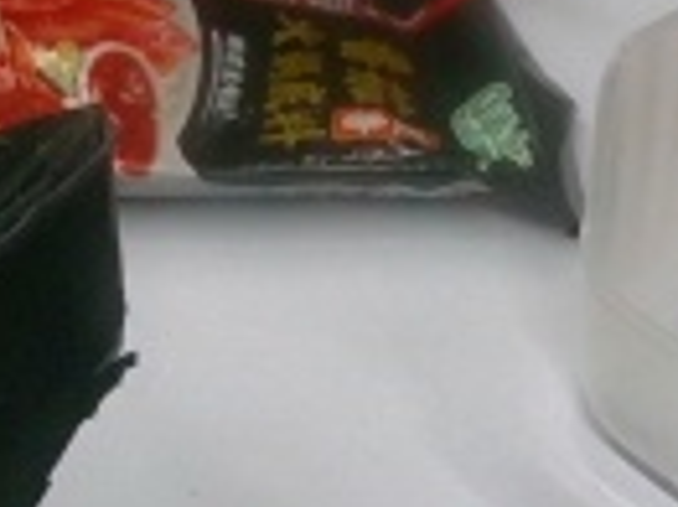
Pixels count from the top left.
distance camera the spot at (339,411)
[inches] Round it. Digits only.

11

Is the distance from the camera to the spot at (416,219) greater than the distance to the spot at (266,494)?

Yes

Can you tell how far the spot at (546,478) is from the camera in inches? Round it. Digits only.

10

Say how far the spot at (339,411) is from the spot at (546,478). [inches] Round it. Digits only.

2

Give the depth of the spot at (292,38) relative to the camera. [inches] Round it. Digits only.

14

